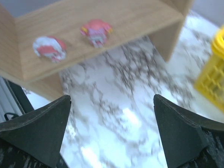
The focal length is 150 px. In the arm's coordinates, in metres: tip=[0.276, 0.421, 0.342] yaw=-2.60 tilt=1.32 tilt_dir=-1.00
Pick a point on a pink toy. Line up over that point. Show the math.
Pink toy: pixel (96, 31)
Where the gripper would land: (126, 132)
Error right in the image ≈ -0.037 m
Error up in the image ≈ 0.148 m
Image right, in the arm's axes = (cos(yaw), sin(yaw)) = (cos(-2.60), sin(-2.60)) = (-0.857, -0.516)
Image up, in the arm's axes = (-sin(yaw), cos(yaw)) = (0.516, -0.857)
Move = error right × image right + error up × image up = -0.037 × (-0.857, -0.516) + 0.148 × (0.516, -0.857) = (0.108, -0.108) m
Goal = tip + move = (0.276, 0.421) + (0.108, -0.108) = (0.384, 0.313) m
Distance to move = √(0.108² + (-0.108)²) = 0.153 m
Already lined up (within 0.02 m)? 0.153 ≥ 0.02, so no
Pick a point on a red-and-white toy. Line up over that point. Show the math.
Red-and-white toy: pixel (49, 48)
Where the gripper would land: (126, 132)
Error right in the image ≈ -0.123 m
Error up in the image ≈ 0.120 m
Image right, in the arm's axes = (cos(yaw), sin(yaw)) = (cos(-2.60), sin(-2.60)) = (-0.857, -0.516)
Image up, in the arm's axes = (-sin(yaw), cos(yaw)) = (0.516, -0.857)
Move = error right × image right + error up × image up = -0.123 × (-0.857, -0.516) + 0.120 × (0.516, -0.857) = (0.167, -0.039) m
Goal = tip + move = (0.276, 0.421) + (0.167, -0.039) = (0.443, 0.382) m
Distance to move = √(0.167² + (-0.039)²) = 0.171 m
Already lined up (within 0.02 m)? 0.171 ≥ 0.02, so no
